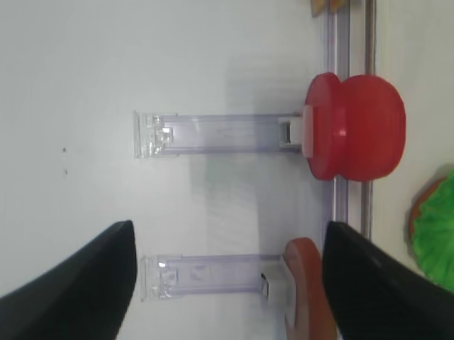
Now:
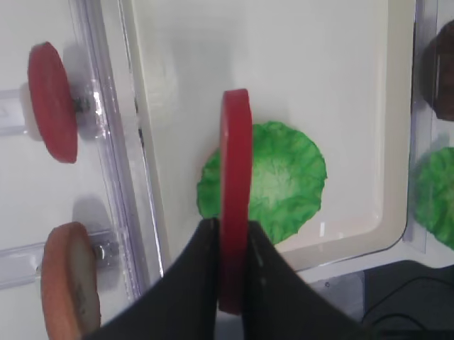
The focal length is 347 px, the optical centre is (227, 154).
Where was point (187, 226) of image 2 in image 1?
hidden
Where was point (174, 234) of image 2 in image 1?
hidden
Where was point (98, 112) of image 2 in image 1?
hidden
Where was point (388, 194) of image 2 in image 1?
out of view
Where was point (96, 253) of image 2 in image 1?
hidden
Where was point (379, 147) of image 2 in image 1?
out of view
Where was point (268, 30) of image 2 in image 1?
out of view
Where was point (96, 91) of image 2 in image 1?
hidden
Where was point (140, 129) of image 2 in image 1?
hidden
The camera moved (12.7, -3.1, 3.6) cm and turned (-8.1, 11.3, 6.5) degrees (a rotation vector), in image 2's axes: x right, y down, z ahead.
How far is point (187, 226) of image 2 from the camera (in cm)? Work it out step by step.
In image 1: hidden, so can't triangulate
Estimated depth ≈ 32.5 cm
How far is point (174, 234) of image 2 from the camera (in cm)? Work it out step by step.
In image 1: hidden, so can't triangulate
Estimated depth ≈ 32.3 cm
